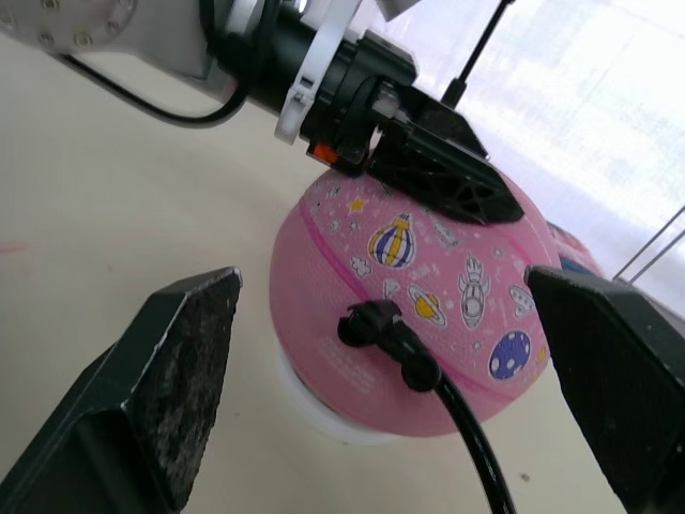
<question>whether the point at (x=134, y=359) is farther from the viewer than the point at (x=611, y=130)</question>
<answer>nope</answer>
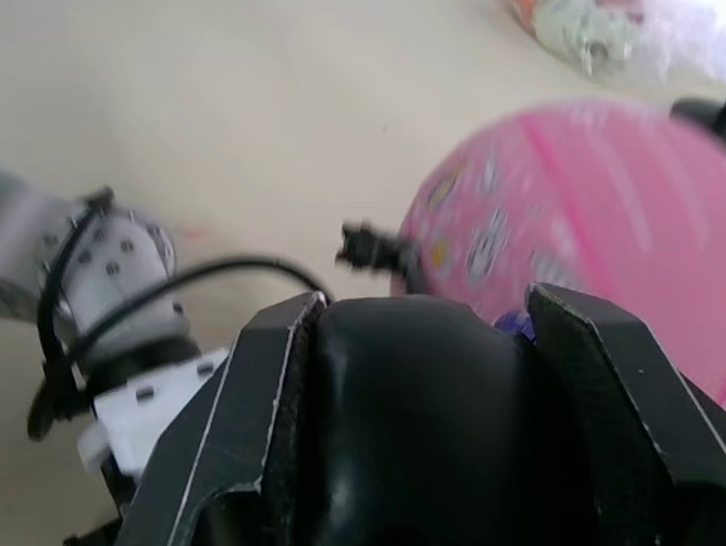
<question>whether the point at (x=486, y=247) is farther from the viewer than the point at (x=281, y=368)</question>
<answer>yep</answer>
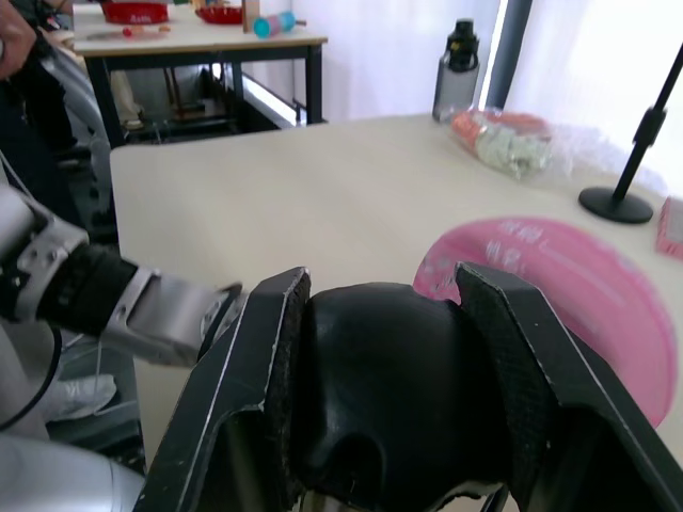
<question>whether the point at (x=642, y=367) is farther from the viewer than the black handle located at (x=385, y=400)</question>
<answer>yep</answer>
